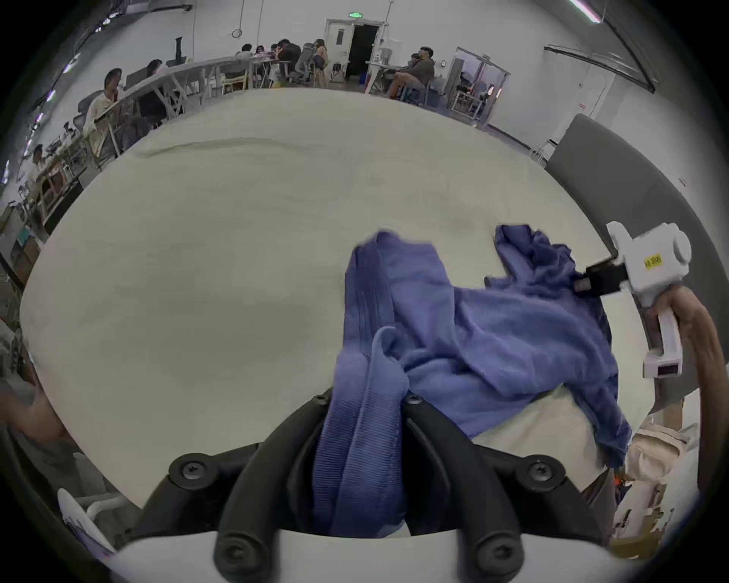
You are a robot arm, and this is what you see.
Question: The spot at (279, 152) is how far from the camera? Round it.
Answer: around 0.30 metres

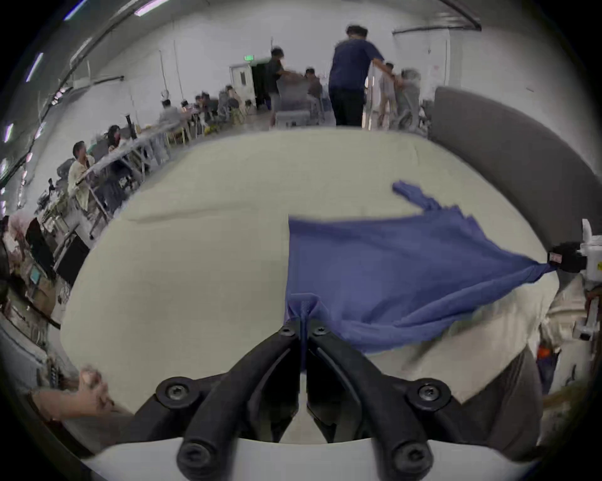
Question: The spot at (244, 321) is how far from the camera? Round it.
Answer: around 0.26 metres

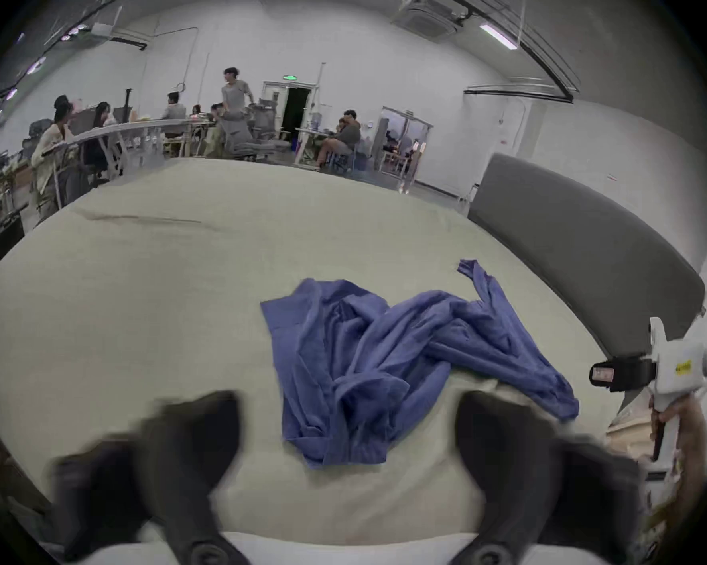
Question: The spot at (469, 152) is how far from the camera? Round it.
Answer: around 6.42 metres

